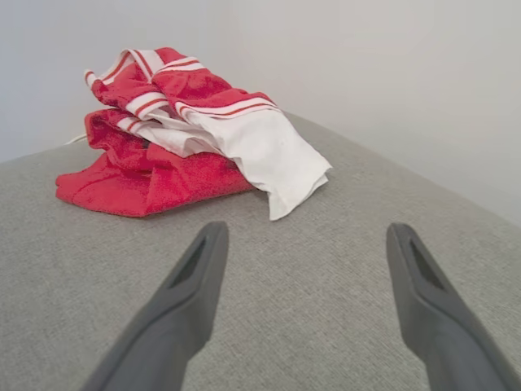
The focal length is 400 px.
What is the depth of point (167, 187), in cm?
31.5
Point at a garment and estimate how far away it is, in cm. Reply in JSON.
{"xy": [181, 108], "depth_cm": 32.8}
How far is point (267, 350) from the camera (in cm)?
22.0
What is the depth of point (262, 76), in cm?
84.2
